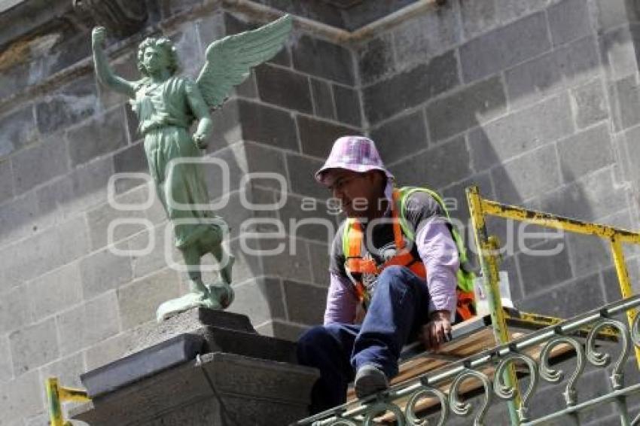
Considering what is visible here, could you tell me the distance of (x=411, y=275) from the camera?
11.9 metres

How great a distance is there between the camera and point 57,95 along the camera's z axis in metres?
16.1

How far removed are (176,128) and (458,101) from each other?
125 inches

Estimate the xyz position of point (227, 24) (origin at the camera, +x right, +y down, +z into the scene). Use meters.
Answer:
(-0.57, -1.15, 15.20)

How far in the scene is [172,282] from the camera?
15.1 metres

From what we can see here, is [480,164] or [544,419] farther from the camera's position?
[480,164]

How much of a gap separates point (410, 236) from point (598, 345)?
1.78m

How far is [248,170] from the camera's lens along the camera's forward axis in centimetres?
1485

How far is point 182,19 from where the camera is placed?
603 inches

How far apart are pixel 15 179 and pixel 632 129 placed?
422 cm

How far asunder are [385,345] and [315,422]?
0.49m

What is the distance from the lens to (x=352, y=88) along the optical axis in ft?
52.3

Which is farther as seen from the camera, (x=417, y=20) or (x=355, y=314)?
(x=417, y=20)

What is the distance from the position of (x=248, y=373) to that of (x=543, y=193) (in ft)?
11.9

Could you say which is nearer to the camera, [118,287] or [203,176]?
[203,176]

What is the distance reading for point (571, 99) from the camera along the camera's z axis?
14.7 meters

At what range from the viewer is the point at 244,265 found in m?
14.7

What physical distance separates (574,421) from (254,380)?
1702 millimetres

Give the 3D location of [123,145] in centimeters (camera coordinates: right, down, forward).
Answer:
(-123, -42, 1559)

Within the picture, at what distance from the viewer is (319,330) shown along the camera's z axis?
39.7ft

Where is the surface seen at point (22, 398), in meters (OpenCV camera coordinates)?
(-1.88, 1.17, 15.77)
